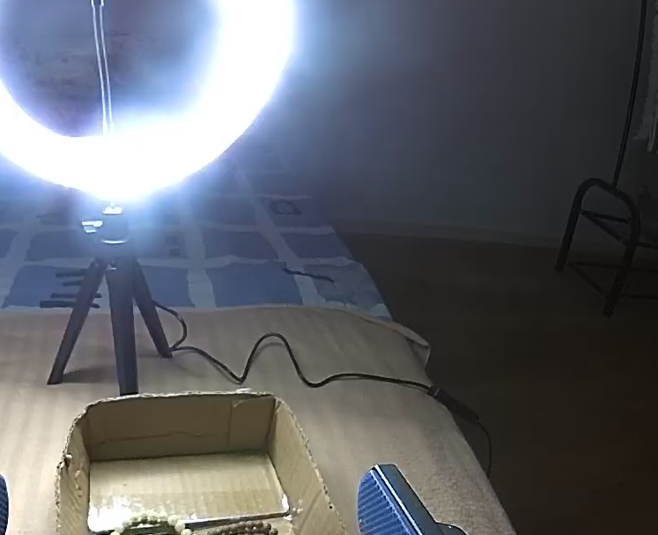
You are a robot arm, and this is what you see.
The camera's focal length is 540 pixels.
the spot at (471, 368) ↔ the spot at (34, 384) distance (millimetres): 1029
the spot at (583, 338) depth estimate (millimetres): 1512
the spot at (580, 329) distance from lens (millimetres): 1560
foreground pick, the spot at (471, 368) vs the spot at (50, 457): spot at (50, 457)
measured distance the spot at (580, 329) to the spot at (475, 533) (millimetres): 1327
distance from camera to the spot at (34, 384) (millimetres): 475
